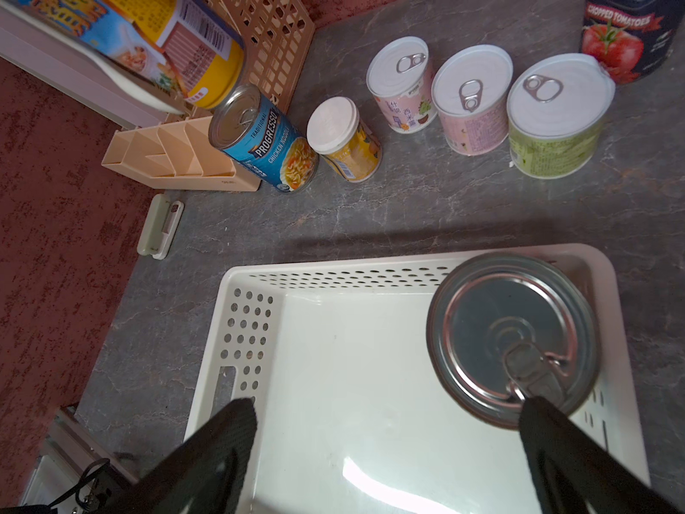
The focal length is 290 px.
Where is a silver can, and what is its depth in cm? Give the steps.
Position in the image: (510, 328)
Edge pixels: (431, 361), (594, 315)
Size in pixels = sqrt((594 - 431)^2 + (361 - 315)^2) = 169 px
Real size: about 8.6 cm
Distance = focal length * real size / size in pixels = 290 * 8.6 / 169 = 14.8 cm
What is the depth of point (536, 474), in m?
0.087
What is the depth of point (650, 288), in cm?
22.2
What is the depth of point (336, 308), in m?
0.334
